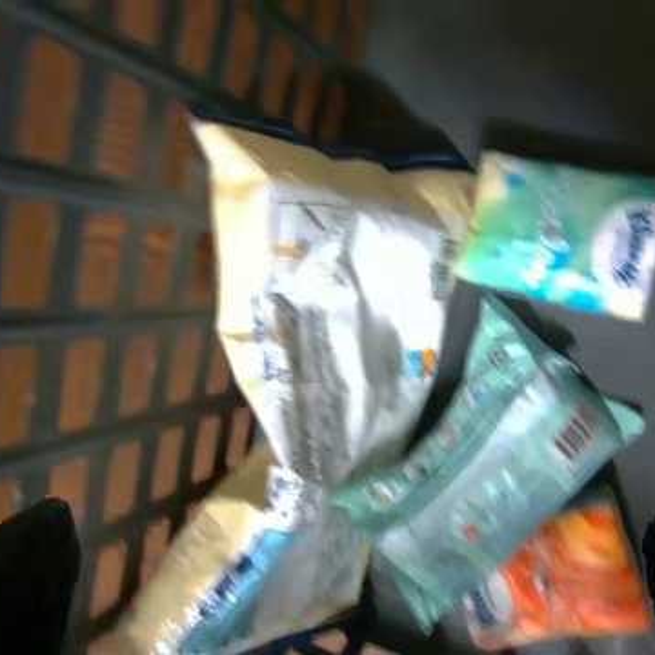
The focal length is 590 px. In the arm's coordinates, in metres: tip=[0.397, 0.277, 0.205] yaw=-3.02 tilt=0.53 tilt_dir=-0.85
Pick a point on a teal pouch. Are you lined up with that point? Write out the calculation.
Teal pouch: pixel (499, 453)
Spot straight below the gripper: (468, 403)
Error right in the image ~ 0.012 m
Error up in the image ~ -0.020 m
Image right, in the arm's axes = (cos(yaw), sin(yaw)) = (cos(-3.02), sin(-3.02)) = (-0.993, -0.121)
Image up, in the arm's axes = (-sin(yaw), cos(yaw)) = (0.121, -0.993)
Move = error right * image right + error up * image up = 0.012 * (-0.993, -0.121) + (-0.020) * (0.121, -0.993) = (-0.014, 0.018) m
Goal = tip + move = (0.397, 0.277) + (-0.014, 0.018) = (0.383, 0.295) m
Length of the move = sqrt((-0.014)**2 + 0.018**2) = 0.023 m
Lined up (within 0.02 m)? 0.023 >= 0.02, so no
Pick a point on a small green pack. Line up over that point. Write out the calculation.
Small green pack: pixel (568, 237)
Spot straight below the gripper: (468, 403)
Error right in the image ~ 0.036 m
Error up in the image ~ 0.065 m
Image right, in the arm's axes = (cos(yaw), sin(yaw)) = (cos(-3.02), sin(-3.02)) = (-0.993, -0.121)
Image up, in the arm's axes = (-sin(yaw), cos(yaw)) = (0.121, -0.993)
Move = error right * image right + error up * image up = 0.036 * (-0.993, -0.121) + 0.065 * (0.121, -0.993) = (-0.028, -0.069) m
Goal = tip + move = (0.397, 0.277) + (-0.028, -0.069) = (0.369, 0.208) m
Length of the move = sqrt((-0.028)**2 + (-0.069)**2) = 0.074 m
Lined up already (within 0.02 m)? 0.074 >= 0.02, so no
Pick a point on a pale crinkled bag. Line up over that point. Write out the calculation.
Pale crinkled bag: pixel (313, 312)
Spot straight below the gripper: (468, 403)
Error right in the image ~ -0.040 m
Error up in the image ~ 0.036 m
Image right, in the arm's axes = (cos(yaw), sin(yaw)) = (cos(-3.02), sin(-3.02)) = (-0.993, -0.121)
Image up, in the arm's axes = (-sin(yaw), cos(yaw)) = (0.121, -0.993)
Move = error right * image right + error up * image up = -0.040 * (-0.993, -0.121) + 0.036 * (0.121, -0.993) = (0.044, -0.031) m
Goal = tip + move = (0.397, 0.277) + (0.044, -0.031) = (0.441, 0.246) m
Length of the move = sqrt(0.044**2 + (-0.031)**2) = 0.054 m
Lined up already (within 0.02 m)? 0.054 >= 0.02, so no
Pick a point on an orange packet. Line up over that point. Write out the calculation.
Orange packet: pixel (581, 564)
Spot straight below the gripper: (468, 403)
Error right in the image ~ 0.044 m
Error up in the image ~ -0.062 m
Image right, in the arm's axes = (cos(yaw), sin(yaw)) = (cos(-3.02), sin(-3.02)) = (-0.993, -0.121)
Image up, in the arm's axes = (-sin(yaw), cos(yaw)) = (0.121, -0.993)
Move = error right * image right + error up * image up = 0.044 * (-0.993, -0.121) + (-0.062) * (0.121, -0.993) = (-0.051, 0.056) m
Goal = tip + move = (0.397, 0.277) + (-0.051, 0.056) = (0.346, 0.333) m
Length of the move = sqrt((-0.051)**2 + 0.056**2) = 0.076 m
Lined up already (within 0.02 m)? 0.076 >= 0.02, so no
